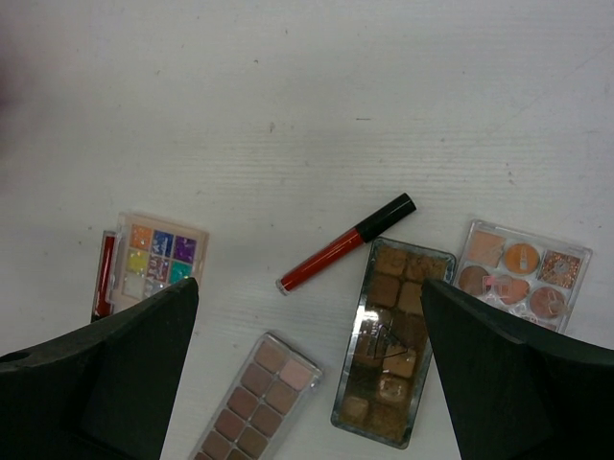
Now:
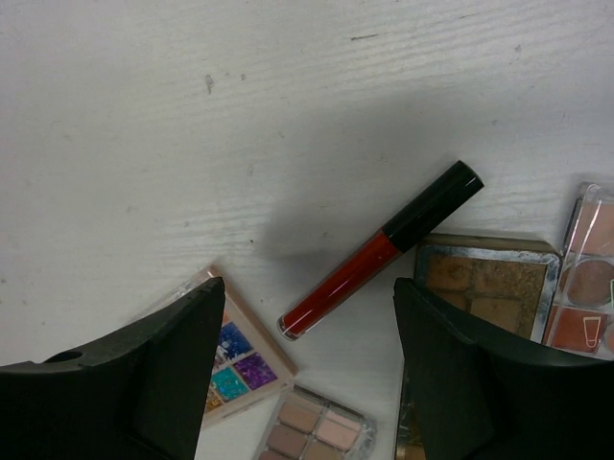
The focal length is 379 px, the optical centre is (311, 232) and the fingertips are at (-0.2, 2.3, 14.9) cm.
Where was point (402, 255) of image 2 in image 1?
[364, 244]
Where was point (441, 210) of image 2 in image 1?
[391, 220]
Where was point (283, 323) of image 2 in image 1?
[281, 282]
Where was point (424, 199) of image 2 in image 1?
[381, 211]
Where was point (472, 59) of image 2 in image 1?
[418, 141]
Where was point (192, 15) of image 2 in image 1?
[271, 90]
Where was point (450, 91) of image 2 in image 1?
[405, 155]
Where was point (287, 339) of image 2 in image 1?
[281, 294]
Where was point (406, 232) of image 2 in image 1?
[369, 231]
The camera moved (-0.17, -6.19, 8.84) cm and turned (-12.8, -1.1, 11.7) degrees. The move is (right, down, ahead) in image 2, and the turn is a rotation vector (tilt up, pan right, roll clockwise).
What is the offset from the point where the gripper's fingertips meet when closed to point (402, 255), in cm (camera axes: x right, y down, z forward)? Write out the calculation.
In image 1: (364, 244)
Lens distortion: small
Without the rotation = (364, 244) rotated by (12.8, 1.1, -11.7) degrees = (365, 147)
Disparity in y = 147 - 255 = -108 px
Pixels from centre = 147 - 232 = -85 px
Depth = (focal length * move down - pixels from centre * move ahead) / disparity = (379 * (-6.19) - (-85) * 8.84) / (-108) = (-2346.01 - (-751.4)) / (-108) = -1594.61 / (-108) = 14.8 cm
Right of the camera = (x - centre x) * depth / focal length = (402 - 311) * 14.8 / 379 = 3.6 cm
Down from the camera = (y - centre y) * depth / focal length = (255 - 232) * 14.8 / 379 = 0.9 cm
Offset = (right, down, depth) - fingertips = (3.6, 0.9, 14.8) - (-0.2, 2.3, 14.9) = (3.8, -1.4, -0.1) cm
Between the fingers? maybe
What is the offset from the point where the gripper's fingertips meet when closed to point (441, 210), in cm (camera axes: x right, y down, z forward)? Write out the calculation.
In image 1: (391, 220)
Lens distortion: small
Without the rotation = (391, 220) rotated by (12.8, 1.1, -11.7) degrees = (389, 116)
Disparity in y = 116 - 210 = -94 px
Pixels from centre = 116 - 232 = -116 px
Depth = (focal length * move down - pixels from centre * move ahead) / disparity = (379 * (-6.19) - (-116) * 8.84) / (-94) = (-2346.01 - (-1025.44)) / (-94) = -1320.57 / (-94) = 14.0 cm
Right of the camera = (x - centre x) * depth / focal length = (441 - 311) * 14.0 / 379 = 4.8 cm
Down from the camera = (y - centre y) * depth / focal length = (210 - 232) * 14.0 / 379 = -0.8 cm
Offset = (right, down, depth) - fingertips = (4.8, -0.8, 14.0) - (-0.2, 2.3, 14.9) = (5.0, -3.1, -0.9) cm
Between the fingers? no
